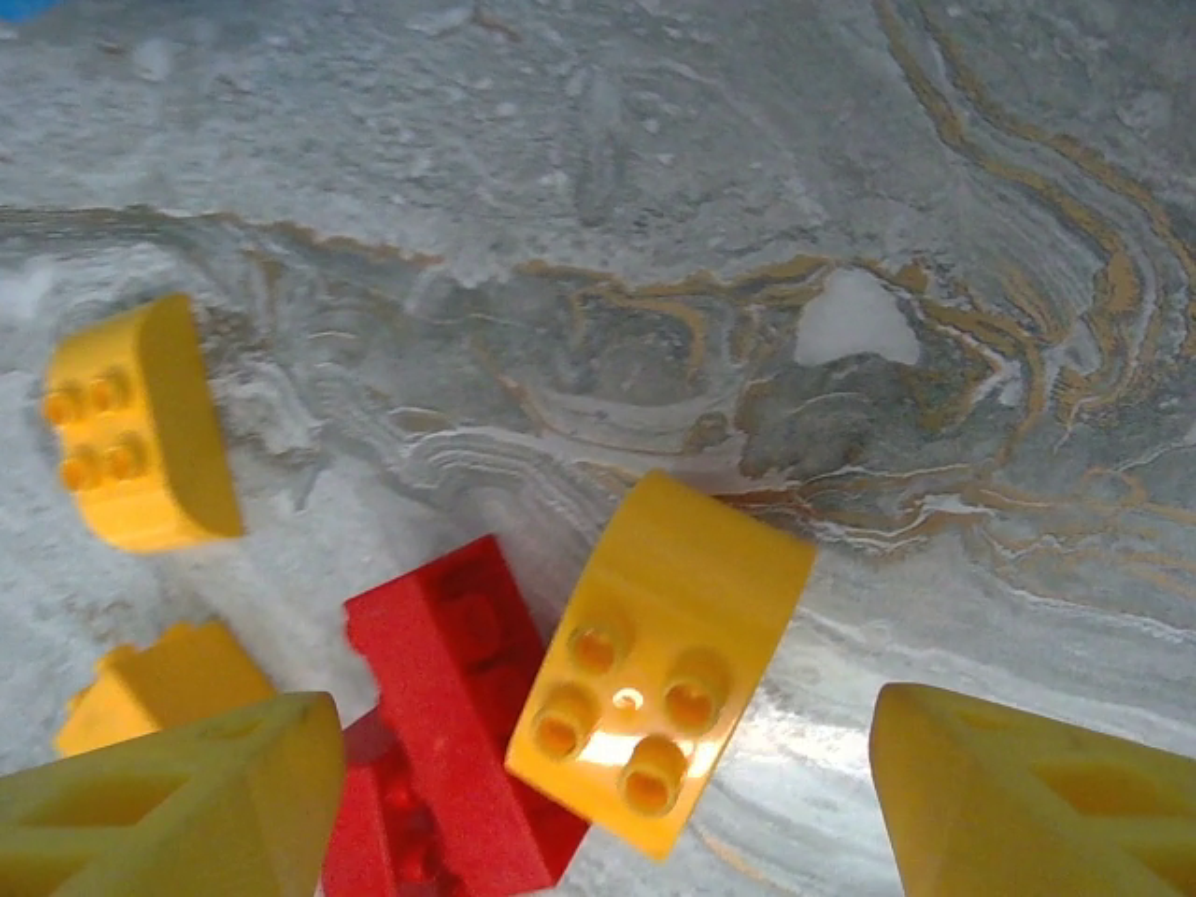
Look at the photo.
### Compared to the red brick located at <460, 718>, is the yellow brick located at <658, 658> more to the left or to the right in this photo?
right

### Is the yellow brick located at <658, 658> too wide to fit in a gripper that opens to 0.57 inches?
yes

